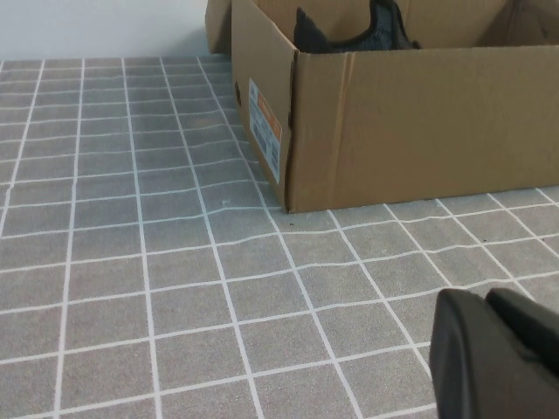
[request] what is distance of point (x=314, y=257) to the camera
[reply] 14.5 in
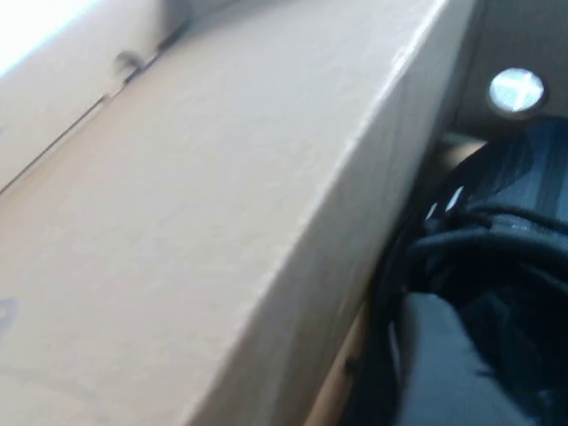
[request] what is distance of point (x=267, y=16) to the camera
[reply] 11.4 in
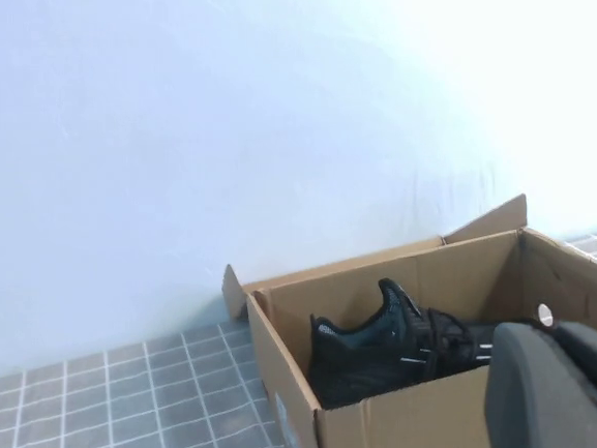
[request] what is distance of point (x=48, y=79) to the camera
[reply] 26.6 in
